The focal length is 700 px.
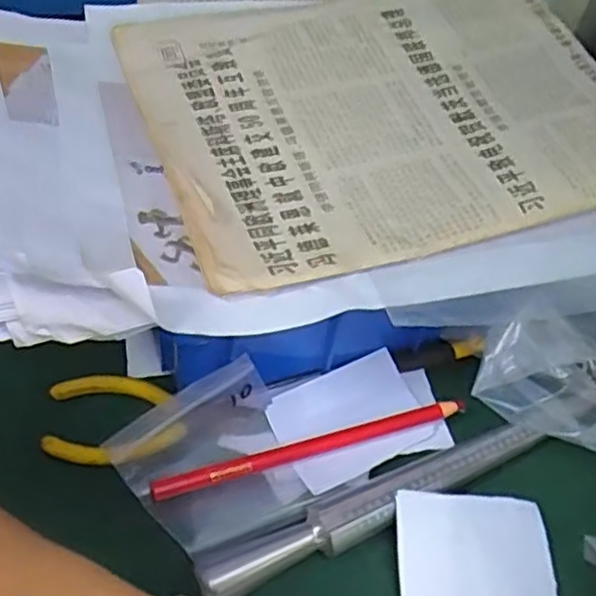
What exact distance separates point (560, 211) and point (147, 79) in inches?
9.02

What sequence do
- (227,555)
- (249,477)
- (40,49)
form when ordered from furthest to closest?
1. (40,49)
2. (249,477)
3. (227,555)

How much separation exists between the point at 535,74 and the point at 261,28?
0.163 m

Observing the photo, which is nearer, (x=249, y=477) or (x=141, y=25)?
(x=249, y=477)

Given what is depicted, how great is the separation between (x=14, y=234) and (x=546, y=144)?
0.274 m

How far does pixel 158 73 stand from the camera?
0.373m

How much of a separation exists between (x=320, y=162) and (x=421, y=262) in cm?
7.4

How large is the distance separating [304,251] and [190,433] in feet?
0.365

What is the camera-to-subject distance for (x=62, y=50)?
39.2 centimetres

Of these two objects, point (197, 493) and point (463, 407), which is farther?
point (463, 407)

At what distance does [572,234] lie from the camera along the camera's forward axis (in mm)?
353

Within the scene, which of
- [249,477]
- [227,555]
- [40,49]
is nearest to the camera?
[227,555]

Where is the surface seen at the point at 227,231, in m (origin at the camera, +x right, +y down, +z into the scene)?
(-0.032, -0.030, 0.315)

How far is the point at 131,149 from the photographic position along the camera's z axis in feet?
1.107

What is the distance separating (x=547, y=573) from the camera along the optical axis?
1.106ft

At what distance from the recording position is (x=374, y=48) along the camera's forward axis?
0.403m

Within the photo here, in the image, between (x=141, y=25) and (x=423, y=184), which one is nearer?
(x=423, y=184)

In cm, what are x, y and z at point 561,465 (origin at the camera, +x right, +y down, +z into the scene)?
(13.5, 8.5, 36.8)

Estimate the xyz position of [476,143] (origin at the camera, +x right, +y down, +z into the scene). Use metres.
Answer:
(0.096, -0.084, 0.374)

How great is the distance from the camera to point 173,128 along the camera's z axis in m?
0.350

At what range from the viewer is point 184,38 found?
391 mm

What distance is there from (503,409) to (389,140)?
148 millimetres

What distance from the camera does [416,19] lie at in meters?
0.419
